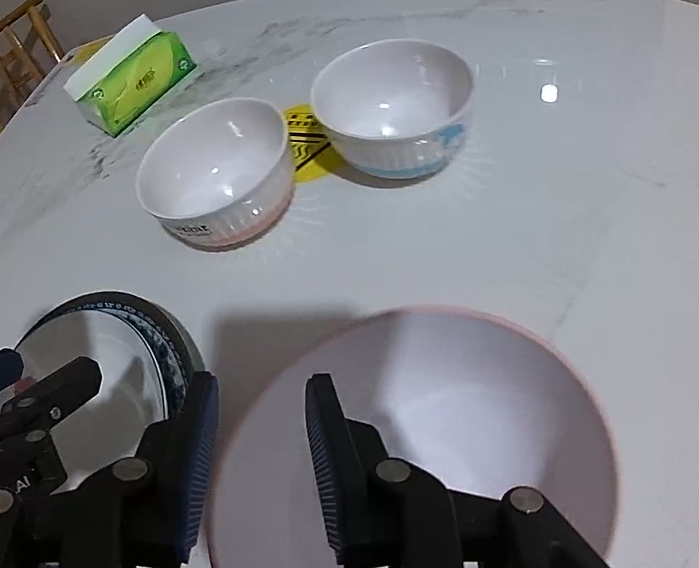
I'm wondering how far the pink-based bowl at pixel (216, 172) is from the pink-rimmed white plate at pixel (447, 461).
26.9 cm.
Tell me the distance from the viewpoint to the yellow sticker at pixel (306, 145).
35.4 cm.
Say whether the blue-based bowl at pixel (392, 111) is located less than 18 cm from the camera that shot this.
No.
